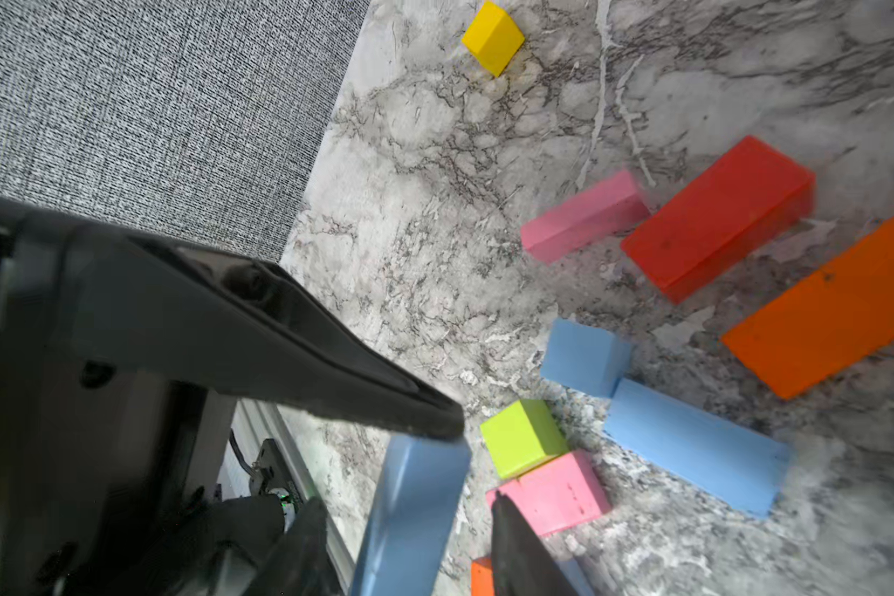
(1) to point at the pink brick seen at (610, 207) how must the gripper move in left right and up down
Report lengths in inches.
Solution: 4.0 inches right and 2.0 inches up, then it's aligned.
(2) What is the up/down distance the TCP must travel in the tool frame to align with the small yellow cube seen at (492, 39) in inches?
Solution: Should be 5.5 inches up.
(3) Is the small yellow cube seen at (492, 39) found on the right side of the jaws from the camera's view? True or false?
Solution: true
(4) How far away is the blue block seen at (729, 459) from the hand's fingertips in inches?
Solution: Looks like 5.4 inches.
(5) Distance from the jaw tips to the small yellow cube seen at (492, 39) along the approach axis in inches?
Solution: Roughly 10.7 inches ahead of the tips.
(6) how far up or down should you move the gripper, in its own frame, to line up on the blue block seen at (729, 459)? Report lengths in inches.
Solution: The TCP, moving up or down in the tool frame to center on the blue block seen at (729, 459), needs to go 1.0 inches down.
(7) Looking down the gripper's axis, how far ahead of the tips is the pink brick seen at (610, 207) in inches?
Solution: About 5.0 inches along the axis.
